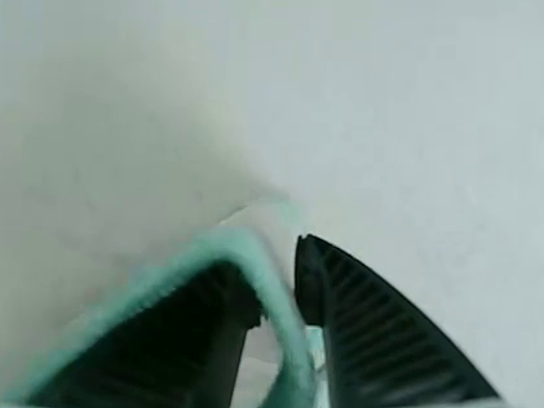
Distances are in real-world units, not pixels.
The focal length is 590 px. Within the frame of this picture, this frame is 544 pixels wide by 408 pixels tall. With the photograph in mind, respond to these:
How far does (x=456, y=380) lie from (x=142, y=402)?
0.046 meters

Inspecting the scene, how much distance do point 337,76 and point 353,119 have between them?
0.99 inches

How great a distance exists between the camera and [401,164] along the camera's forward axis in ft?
0.987

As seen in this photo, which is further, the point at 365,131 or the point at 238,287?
the point at 365,131

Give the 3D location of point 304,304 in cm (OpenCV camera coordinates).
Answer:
(0.7, 2.1, 12.6)

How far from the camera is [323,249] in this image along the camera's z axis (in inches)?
5.33

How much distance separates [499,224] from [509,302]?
3.9 centimetres

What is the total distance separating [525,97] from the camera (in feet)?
1.002

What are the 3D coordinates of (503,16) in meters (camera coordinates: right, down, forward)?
(0.126, -0.102, 0.311)

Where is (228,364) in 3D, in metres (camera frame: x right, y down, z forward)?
(-0.008, 0.029, 0.111)

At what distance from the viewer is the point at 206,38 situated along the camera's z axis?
1.015ft

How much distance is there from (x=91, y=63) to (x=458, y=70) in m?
0.193

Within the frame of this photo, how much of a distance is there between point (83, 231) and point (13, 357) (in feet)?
0.210

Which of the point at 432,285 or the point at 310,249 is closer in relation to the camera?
the point at 310,249

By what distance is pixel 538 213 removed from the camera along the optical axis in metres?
0.298

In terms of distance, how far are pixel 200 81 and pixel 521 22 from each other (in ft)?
0.579

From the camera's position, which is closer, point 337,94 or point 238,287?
point 238,287

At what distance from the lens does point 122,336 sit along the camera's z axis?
0.331 feet

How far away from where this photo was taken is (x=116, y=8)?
308mm

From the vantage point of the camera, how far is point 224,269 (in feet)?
0.413

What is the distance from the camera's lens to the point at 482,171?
0.987ft
